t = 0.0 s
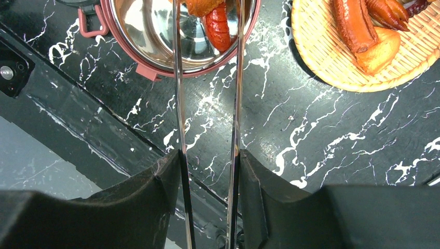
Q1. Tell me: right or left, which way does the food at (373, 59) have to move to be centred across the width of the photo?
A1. Left.

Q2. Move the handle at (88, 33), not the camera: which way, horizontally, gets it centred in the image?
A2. Right.

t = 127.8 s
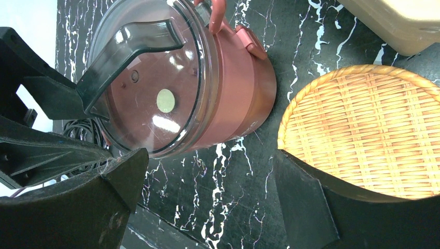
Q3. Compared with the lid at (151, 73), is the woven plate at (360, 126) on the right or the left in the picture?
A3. Right.

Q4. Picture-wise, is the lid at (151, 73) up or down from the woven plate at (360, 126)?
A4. Up.

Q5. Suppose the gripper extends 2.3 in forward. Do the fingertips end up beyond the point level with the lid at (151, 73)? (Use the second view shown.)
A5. No.

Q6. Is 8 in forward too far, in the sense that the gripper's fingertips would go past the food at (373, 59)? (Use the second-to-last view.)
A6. Yes.

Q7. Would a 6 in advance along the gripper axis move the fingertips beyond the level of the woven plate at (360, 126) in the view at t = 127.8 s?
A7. Yes.

